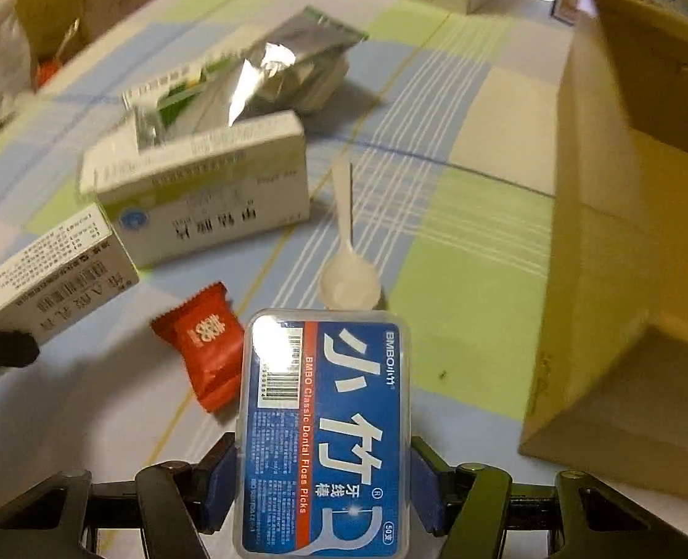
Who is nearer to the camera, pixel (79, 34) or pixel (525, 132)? pixel (525, 132)
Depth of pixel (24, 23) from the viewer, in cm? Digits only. 90.8
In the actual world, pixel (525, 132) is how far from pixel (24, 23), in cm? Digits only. 130.6
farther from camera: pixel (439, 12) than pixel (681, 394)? yes
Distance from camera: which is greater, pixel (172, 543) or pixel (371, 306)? pixel (371, 306)
